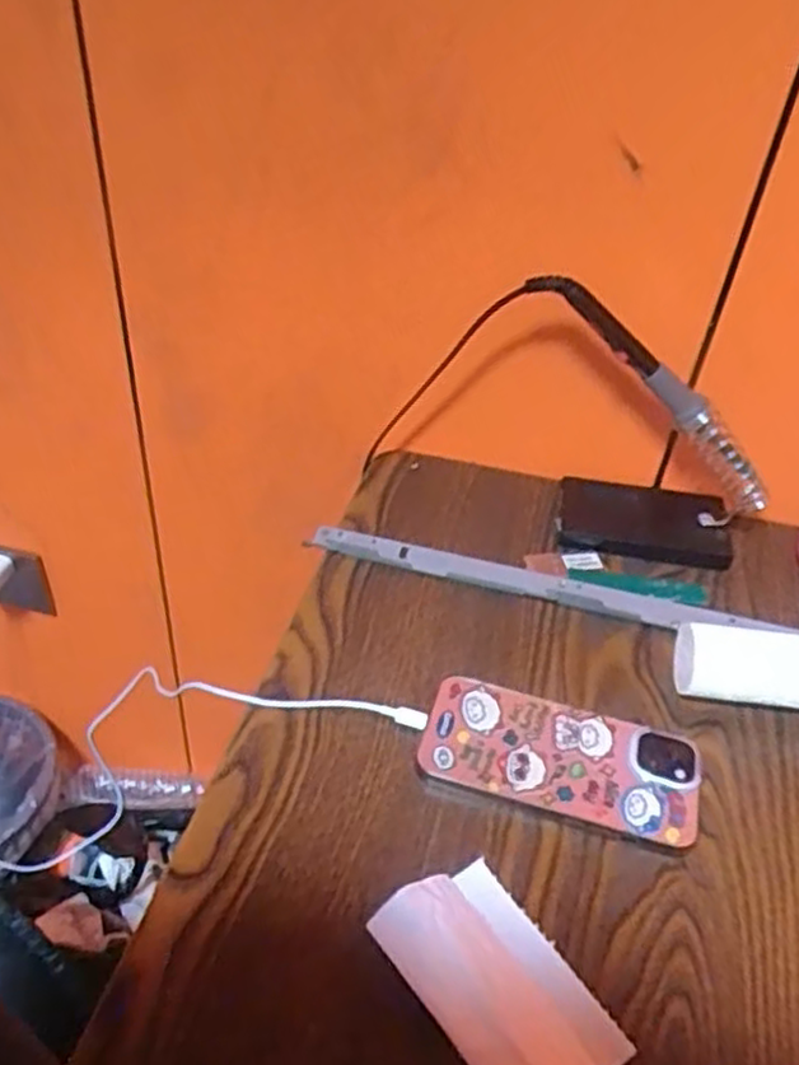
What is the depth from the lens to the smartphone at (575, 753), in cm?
46.7
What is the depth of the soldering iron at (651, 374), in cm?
53.8
